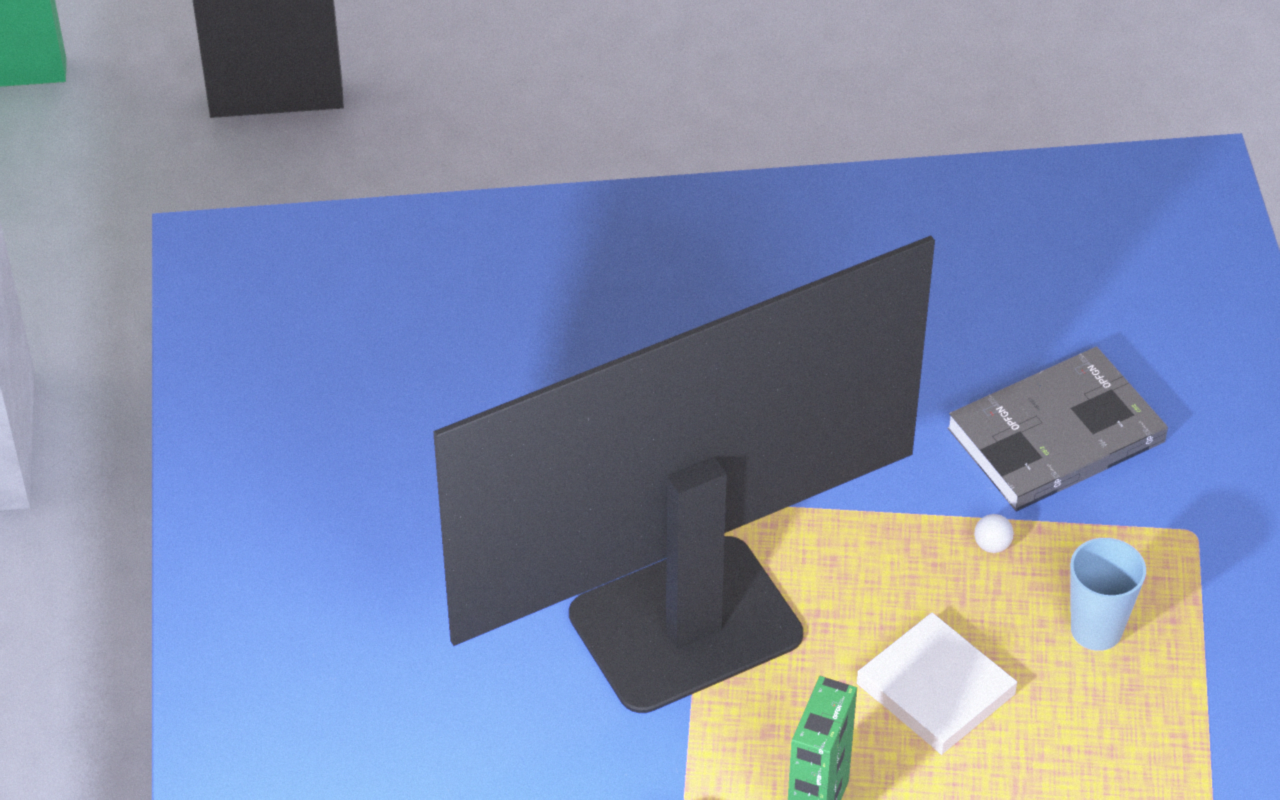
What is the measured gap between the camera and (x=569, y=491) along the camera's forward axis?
3087 mm

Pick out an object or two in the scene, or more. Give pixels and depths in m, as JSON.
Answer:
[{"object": "ball", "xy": [993, 533], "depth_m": 3.406}, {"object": "book", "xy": [1057, 428], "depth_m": 3.519}]

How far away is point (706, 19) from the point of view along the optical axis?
5133 millimetres

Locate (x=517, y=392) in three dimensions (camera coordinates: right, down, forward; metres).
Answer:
(-0.142, -0.009, 3.590)

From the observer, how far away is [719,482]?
10.350ft

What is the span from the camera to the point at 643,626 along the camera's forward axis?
336.0 centimetres

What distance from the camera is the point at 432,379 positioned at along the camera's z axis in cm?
360.3

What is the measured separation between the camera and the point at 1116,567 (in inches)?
131.12

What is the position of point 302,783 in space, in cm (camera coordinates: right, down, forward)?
(-35.3, 40.1, 324.3)

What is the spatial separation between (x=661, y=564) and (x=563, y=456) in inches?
15.98

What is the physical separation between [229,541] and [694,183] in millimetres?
764

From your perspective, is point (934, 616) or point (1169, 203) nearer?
point (934, 616)

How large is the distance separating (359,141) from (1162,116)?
50.80 inches

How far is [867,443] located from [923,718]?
0.971 feet

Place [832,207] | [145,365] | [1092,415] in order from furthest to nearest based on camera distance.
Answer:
[145,365]
[832,207]
[1092,415]

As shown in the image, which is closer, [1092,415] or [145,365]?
[1092,415]

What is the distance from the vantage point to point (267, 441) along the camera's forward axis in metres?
3.543

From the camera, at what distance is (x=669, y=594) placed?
329.0cm
